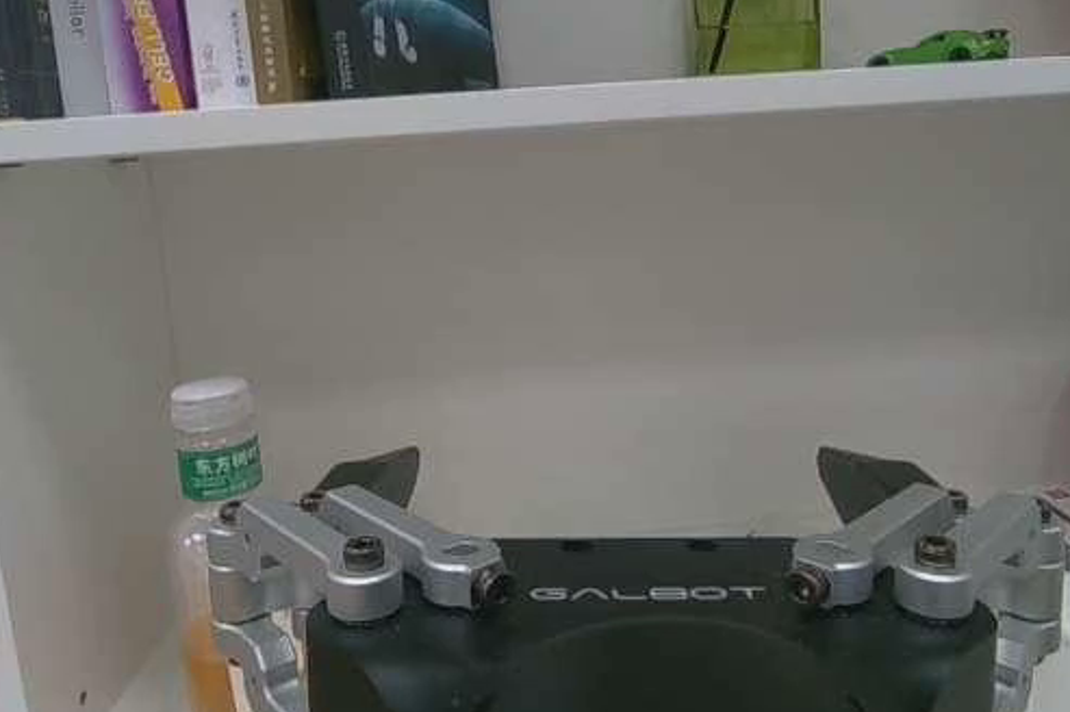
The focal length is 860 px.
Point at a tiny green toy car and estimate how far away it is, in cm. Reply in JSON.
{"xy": [995, 40], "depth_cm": 48.9}
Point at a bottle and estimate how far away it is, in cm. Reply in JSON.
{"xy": [769, 29], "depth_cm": 60.4}
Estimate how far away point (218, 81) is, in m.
0.45
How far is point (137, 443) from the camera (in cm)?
57.3
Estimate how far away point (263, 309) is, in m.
0.65
